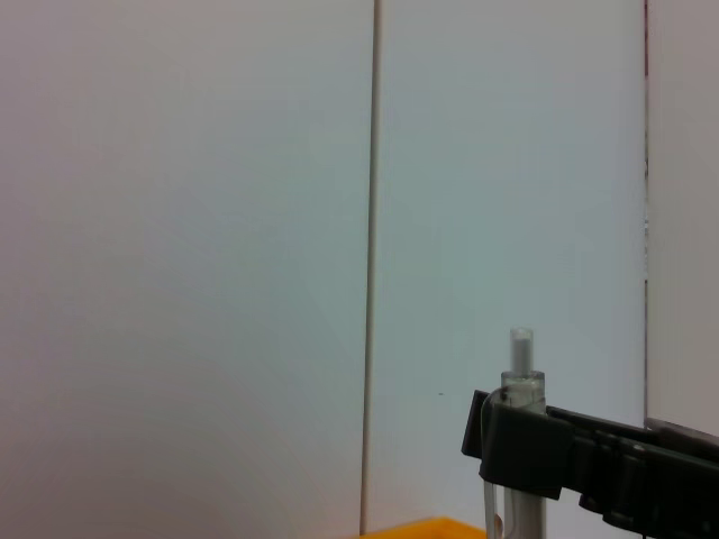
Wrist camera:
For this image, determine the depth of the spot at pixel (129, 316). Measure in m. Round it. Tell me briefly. The spot at pixel (129, 316) lies at roughly 0.37 m from the camera.
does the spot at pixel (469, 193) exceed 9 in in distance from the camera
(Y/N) Y.
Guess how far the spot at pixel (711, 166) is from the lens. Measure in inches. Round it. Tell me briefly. The distance between the lens and the spot at pixel (711, 166) is 27 in.
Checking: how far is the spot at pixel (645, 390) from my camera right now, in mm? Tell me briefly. Looking through the camera, the spot at pixel (645, 390) is about 718 mm away.
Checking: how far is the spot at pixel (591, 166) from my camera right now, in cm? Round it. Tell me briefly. Measured from the camera, the spot at pixel (591, 166) is 66 cm away.
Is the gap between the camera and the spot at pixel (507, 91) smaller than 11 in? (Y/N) N.
